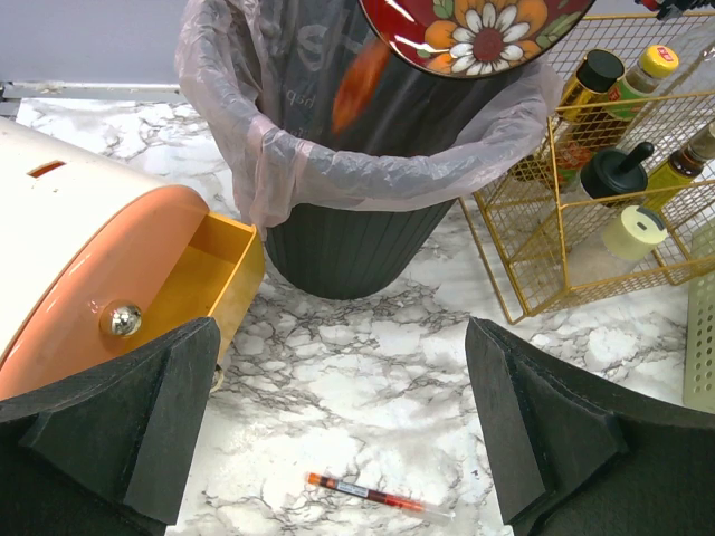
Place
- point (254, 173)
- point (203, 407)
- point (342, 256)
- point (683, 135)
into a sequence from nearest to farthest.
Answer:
point (203, 407) → point (254, 173) → point (342, 256) → point (683, 135)

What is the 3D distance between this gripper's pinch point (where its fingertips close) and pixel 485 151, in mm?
165

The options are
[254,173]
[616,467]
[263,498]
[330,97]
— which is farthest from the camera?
[330,97]

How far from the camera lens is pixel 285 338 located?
0.477 metres

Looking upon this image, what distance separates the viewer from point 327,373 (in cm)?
46.9

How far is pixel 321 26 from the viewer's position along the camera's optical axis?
0.381 meters

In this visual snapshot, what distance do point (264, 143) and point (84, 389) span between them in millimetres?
188

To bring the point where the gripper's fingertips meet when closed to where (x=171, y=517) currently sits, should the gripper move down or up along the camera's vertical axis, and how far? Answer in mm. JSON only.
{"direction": "down", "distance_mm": 44}

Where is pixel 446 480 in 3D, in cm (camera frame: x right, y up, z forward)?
(8.6, -21.0, 44.0)

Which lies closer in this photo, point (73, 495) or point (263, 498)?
point (73, 495)

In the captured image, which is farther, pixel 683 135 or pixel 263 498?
pixel 683 135

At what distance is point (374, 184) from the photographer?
0.251m

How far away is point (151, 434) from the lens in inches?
3.94

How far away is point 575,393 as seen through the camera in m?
0.082

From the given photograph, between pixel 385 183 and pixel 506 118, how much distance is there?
0.102m

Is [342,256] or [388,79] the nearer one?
[342,256]

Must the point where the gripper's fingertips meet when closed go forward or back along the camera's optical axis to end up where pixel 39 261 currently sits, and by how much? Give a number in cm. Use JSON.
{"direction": "forward", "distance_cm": 6.9}

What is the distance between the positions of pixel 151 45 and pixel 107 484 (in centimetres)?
61.1

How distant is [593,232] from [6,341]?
50.1 cm

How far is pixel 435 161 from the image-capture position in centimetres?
25.0

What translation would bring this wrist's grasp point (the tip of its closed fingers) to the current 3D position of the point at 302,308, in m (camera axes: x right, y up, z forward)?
(-0.060, -0.021, 0.346)

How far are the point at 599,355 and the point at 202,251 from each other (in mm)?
464

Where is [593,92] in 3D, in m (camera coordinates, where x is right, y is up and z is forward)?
(0.231, 0.180, 0.430)

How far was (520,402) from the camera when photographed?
0.099m

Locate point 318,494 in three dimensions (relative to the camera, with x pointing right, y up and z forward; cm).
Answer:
(-4.1, -21.2, 41.9)

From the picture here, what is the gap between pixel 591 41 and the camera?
0.574 metres

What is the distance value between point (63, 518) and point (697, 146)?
1.899 ft
